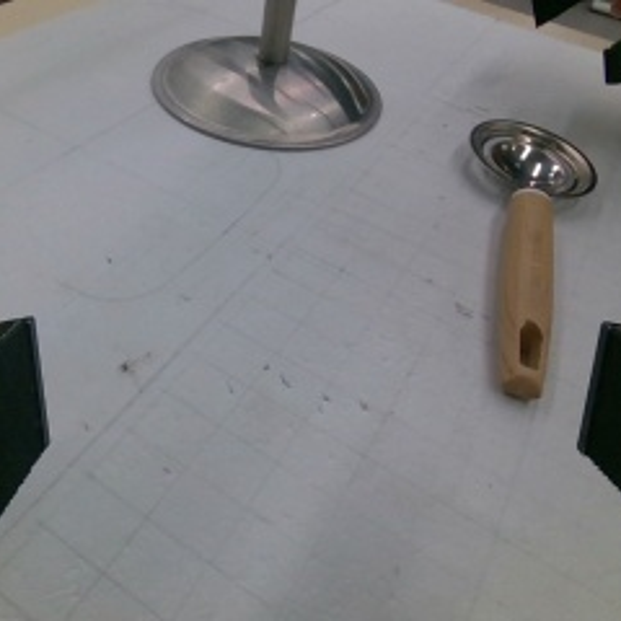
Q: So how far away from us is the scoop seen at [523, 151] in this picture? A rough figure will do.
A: 0.34m
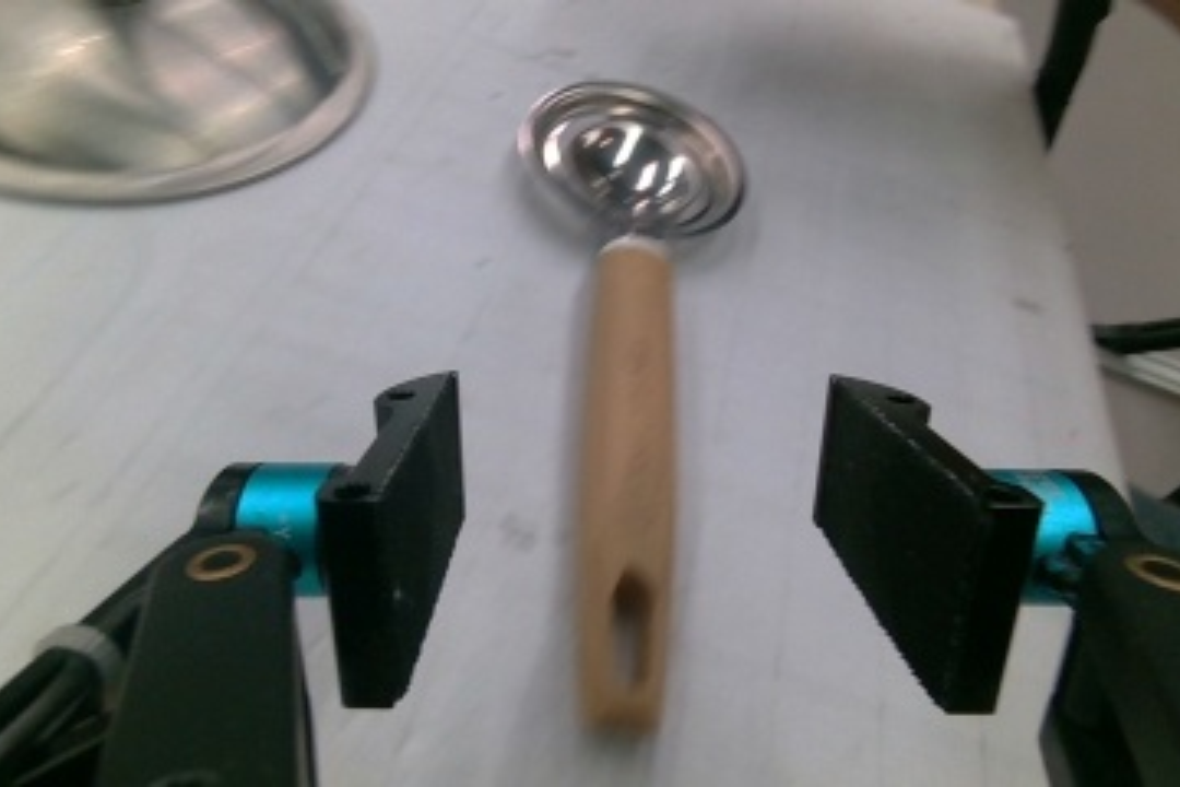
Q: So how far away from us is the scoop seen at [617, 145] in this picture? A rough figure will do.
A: 0.24m
